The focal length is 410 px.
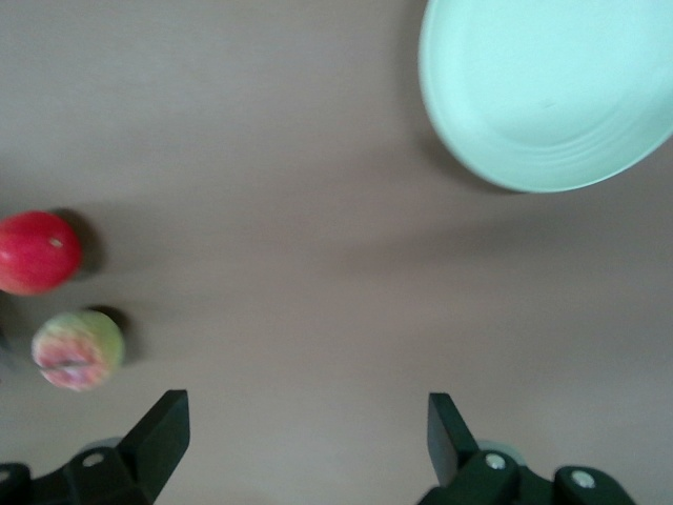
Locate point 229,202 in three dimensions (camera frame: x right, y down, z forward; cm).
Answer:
(-10.5, -4.9, 39.0)

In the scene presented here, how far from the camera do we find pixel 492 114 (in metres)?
0.345

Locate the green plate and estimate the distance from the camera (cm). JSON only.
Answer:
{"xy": [547, 95], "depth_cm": 34.0}

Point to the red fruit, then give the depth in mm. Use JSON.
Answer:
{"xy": [37, 253], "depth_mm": 350}

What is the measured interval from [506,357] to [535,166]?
0.686 ft

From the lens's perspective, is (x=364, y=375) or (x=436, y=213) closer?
(x=436, y=213)

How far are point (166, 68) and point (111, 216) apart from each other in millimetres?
152

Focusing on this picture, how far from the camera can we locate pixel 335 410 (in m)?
0.481

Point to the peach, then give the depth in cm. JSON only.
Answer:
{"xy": [78, 349], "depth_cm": 38.7}

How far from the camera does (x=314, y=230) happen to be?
398 millimetres

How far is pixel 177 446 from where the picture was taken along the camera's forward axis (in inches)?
5.51

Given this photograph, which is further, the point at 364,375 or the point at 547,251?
the point at 364,375

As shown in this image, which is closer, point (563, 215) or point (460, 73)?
point (460, 73)

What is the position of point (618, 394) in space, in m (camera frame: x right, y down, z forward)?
(0.317, 0.159, 0.457)

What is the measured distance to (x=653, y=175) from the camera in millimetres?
366

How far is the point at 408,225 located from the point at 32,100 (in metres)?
0.360

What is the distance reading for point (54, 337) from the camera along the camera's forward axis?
0.387m

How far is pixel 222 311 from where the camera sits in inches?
17.15

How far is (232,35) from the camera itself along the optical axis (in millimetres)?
336

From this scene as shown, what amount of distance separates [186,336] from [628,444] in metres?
0.536
